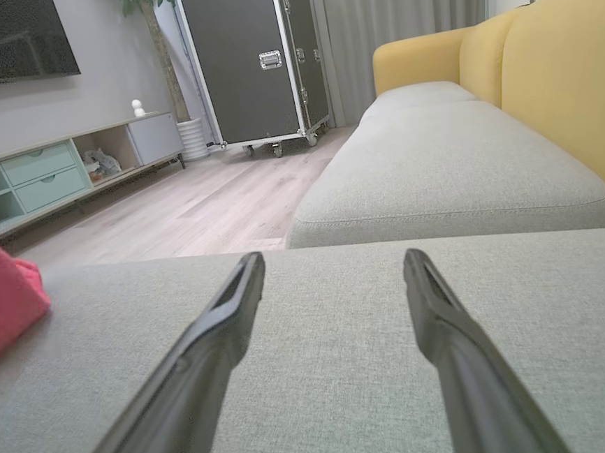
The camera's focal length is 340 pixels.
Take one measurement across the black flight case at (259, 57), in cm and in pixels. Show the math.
Real size ≈ 101.6 cm
Opposite edges: (198, 74), (316, 42)
Size in pixels = √((316 - 198)² + (74 - 42)²) = 122 px
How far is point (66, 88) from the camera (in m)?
2.35
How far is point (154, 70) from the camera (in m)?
3.15
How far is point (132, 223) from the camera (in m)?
1.88
